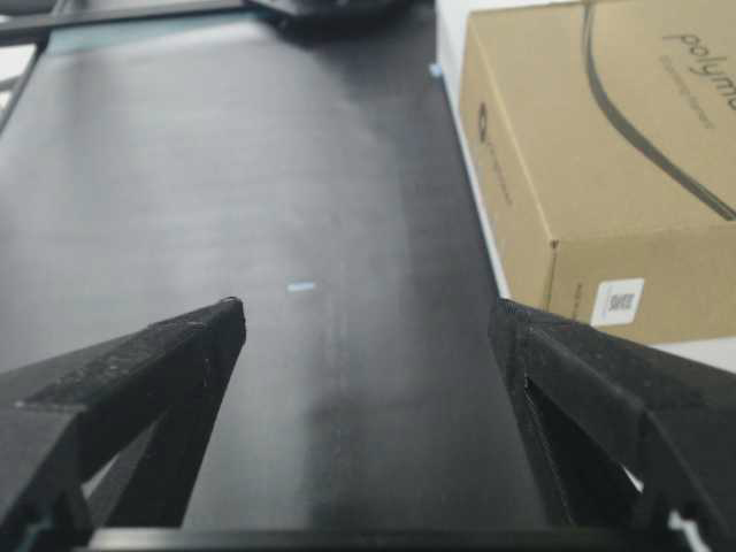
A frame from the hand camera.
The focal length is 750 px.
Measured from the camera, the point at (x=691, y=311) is 35.5 centimeters away.
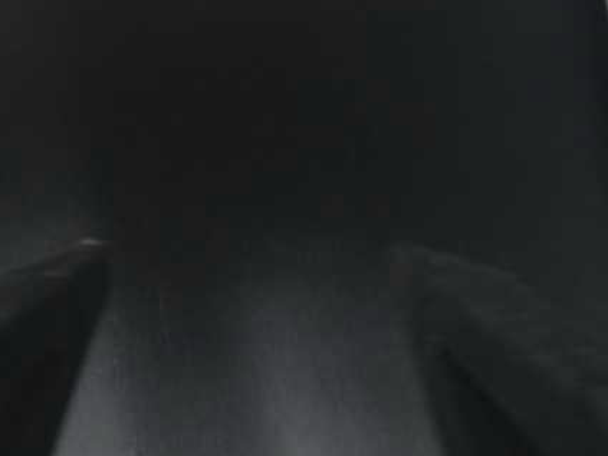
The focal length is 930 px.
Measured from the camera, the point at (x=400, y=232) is 22.1 centimeters away.
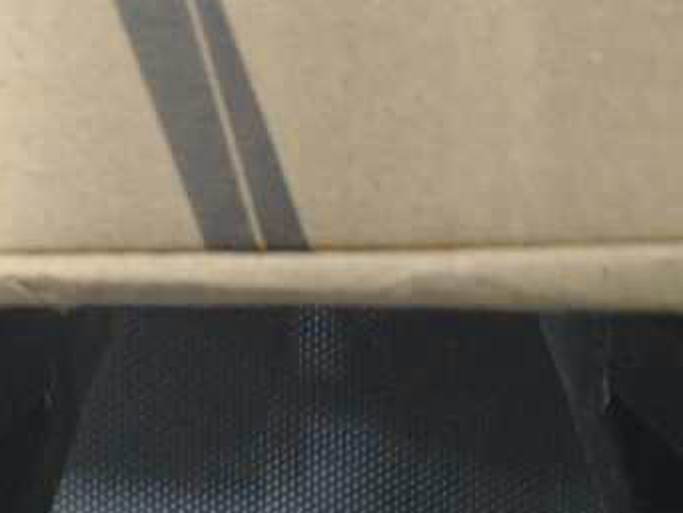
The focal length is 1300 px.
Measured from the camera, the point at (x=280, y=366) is 17.2 centimeters away.
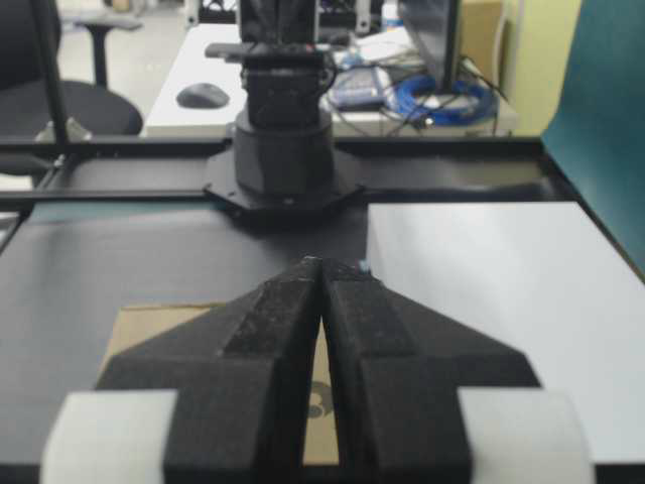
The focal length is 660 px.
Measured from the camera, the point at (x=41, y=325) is 60.6 centimeters away.
